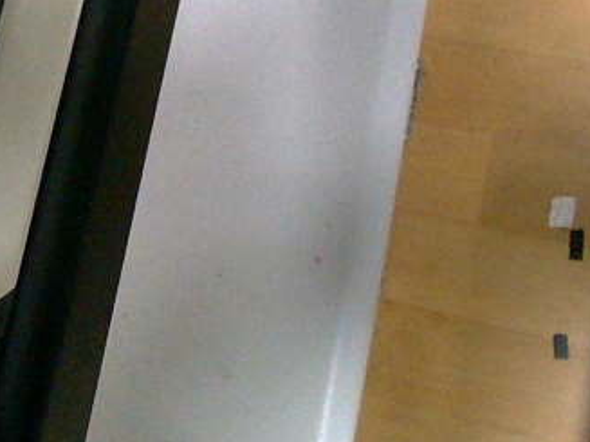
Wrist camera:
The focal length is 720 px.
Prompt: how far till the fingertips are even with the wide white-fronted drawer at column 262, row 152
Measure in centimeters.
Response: 13.3 centimeters.

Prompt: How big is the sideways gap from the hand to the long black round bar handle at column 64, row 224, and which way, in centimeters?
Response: Left: 3.2 centimeters.

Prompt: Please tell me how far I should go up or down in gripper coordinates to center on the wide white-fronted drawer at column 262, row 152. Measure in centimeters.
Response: Down: 6.3 centimeters.

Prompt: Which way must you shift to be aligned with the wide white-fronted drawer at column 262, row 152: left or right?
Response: Left.

